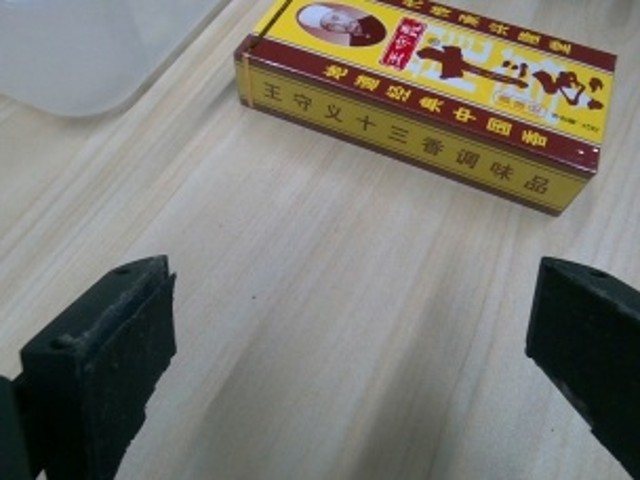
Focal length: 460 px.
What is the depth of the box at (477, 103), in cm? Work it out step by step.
True size ≈ 11.8 cm
Endpoints: (249, 35), (602, 140)
Size in pixels = √((602 − 249)² + (140 − 35)²) = 368 px
Distance = focal length × true size / size in pixels = 460 × 11.8 / 368 = 14.8 cm
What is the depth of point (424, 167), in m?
0.159
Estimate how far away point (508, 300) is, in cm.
13.8
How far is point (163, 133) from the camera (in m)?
0.166
